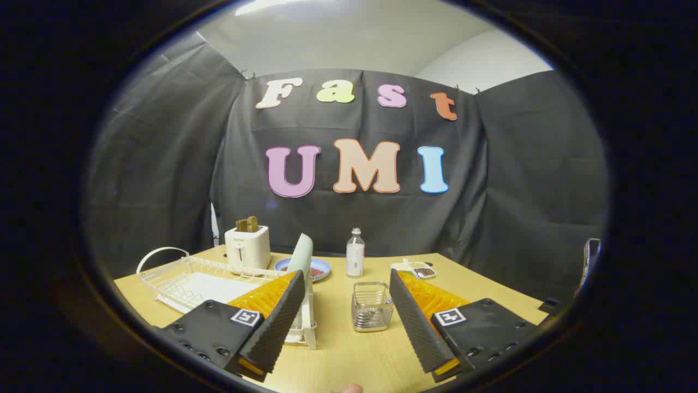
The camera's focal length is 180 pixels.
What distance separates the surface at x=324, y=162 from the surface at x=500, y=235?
roughly 118.8 centimeters

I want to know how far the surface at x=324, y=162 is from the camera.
Roughly 92.3 centimeters.

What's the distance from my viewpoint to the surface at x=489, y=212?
It's roughly 95.3 centimeters from the lens.

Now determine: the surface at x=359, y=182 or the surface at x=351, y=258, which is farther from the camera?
The surface at x=359, y=182, I'd say.

